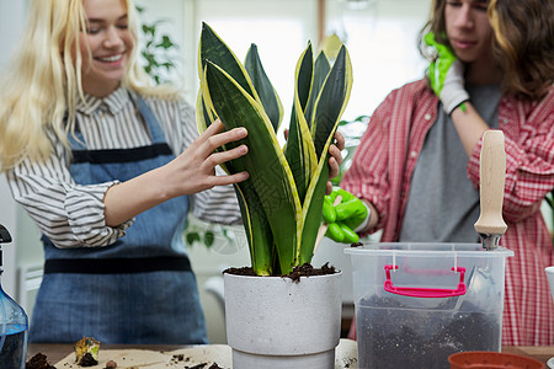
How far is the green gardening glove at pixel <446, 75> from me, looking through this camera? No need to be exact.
6 ft
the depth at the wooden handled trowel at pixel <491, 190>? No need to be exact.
4 ft
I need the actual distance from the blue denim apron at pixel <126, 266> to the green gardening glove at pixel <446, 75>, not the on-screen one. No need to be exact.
2 ft
